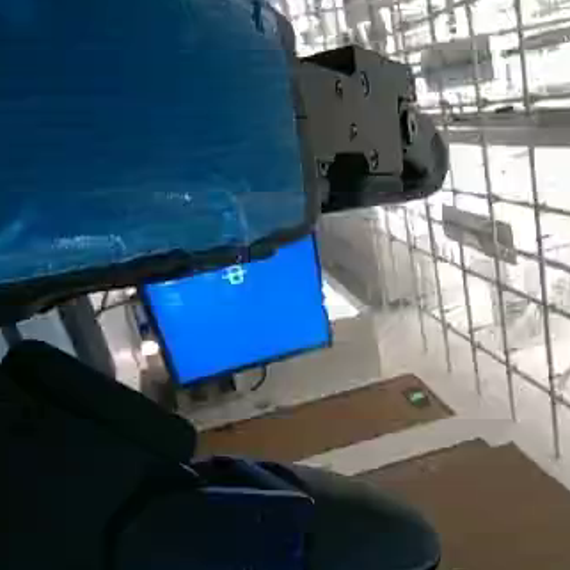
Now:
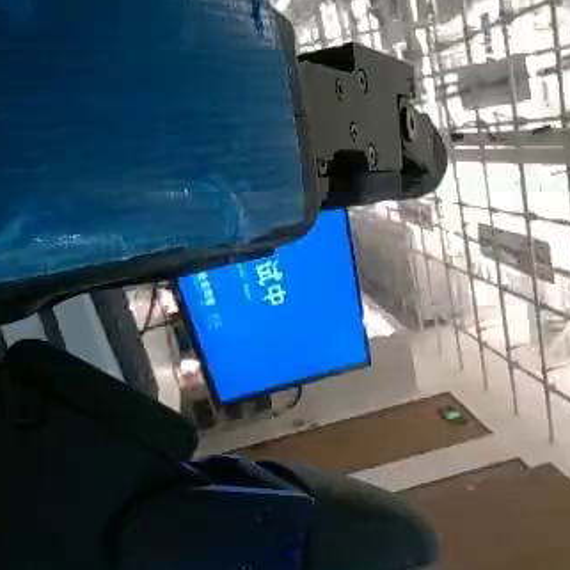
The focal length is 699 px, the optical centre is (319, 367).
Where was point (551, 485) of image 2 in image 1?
[512, 465]
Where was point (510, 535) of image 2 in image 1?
[472, 514]
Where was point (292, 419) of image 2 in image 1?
[256, 401]
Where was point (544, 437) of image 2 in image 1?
[505, 417]
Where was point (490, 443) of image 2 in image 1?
[453, 423]
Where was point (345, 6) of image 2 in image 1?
out of view
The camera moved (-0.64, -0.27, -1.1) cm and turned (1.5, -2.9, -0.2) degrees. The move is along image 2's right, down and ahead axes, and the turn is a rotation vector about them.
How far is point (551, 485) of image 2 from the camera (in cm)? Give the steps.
In image 1: (512, 465)
Lens distortion: small
Without the rotation = (512, 465) rotated by (-1.5, 2.9, 0.2) degrees = (551, 486)
Shift in y = 486 − 485 = 1 px, too small to triangulate
Estimated depth ≈ 340.7 cm
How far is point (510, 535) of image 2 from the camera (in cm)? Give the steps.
In image 1: (472, 514)
Lens distortion: small
Without the rotation = (472, 514) rotated by (-1.5, 2.9, 0.2) degrees = (510, 536)
Shift in y = 536 − 535 = 1 px, too small to triangulate
Estimated depth ≈ 310.2 cm
